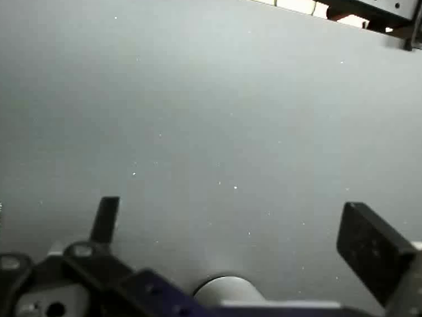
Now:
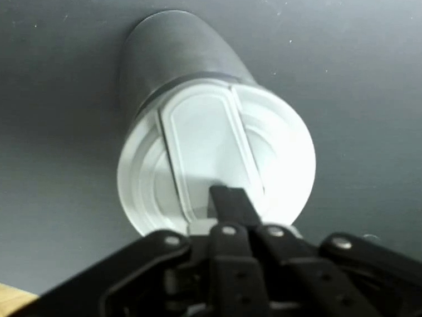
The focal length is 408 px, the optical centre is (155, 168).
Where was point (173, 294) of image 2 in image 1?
on the gripper
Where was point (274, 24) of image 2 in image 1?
[289, 261]
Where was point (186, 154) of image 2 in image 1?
out of view
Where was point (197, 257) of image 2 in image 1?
on the gripper
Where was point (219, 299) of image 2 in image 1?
on the gripper
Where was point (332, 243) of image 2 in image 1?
on the gripper
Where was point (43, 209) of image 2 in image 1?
out of view
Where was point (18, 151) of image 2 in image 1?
out of view
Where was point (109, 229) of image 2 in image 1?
out of view
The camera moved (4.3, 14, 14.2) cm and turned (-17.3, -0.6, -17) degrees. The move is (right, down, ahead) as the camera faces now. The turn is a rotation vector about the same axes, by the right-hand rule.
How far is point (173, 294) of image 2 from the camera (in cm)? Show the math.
In image 1: it moves with the camera, so can't triangulate
Depth by eye ≈ 12.3 cm
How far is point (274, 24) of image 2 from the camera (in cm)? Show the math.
In image 1: (289, 261)
Lens distortion: small
Corrected for the turn = (289, 261) rotated by (17.3, 0.6, 17) degrees = (275, 173)
Parallax in y = 173 − 24 = 149 px
Pixels from centre = 173 − 168 = 5 px
Depth = (focal length × move down − pixels from centre × move ahead) / parallax = (408 × 14 − 5 × 14.2) / 149 = (5712 − 71) / 149 = 5641 / 149 = 37.9 cm
